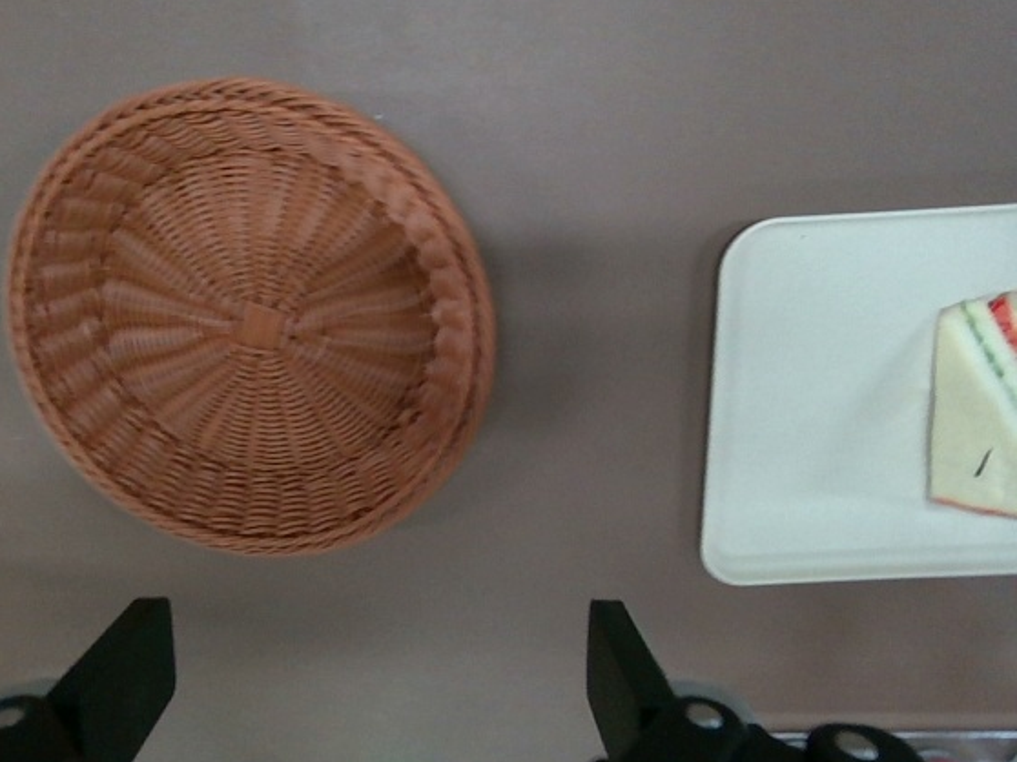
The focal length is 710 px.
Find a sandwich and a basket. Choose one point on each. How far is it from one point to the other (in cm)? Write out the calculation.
Sandwich: pixel (970, 418), depth ≈ 46.2 cm
Basket: pixel (246, 316), depth ≈ 45.8 cm
Difference across the image ≈ 47.9 cm
Depth difference = 46.2 - 45.8 = 0.4 cm
Total distance = √(difference across the image² + depth difference²) = √(47.9² + 0.4²) = 47.9 cm
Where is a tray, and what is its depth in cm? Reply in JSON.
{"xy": [817, 411], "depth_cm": 48.1}
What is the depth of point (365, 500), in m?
0.467
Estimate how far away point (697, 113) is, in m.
0.422
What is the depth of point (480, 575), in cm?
53.4
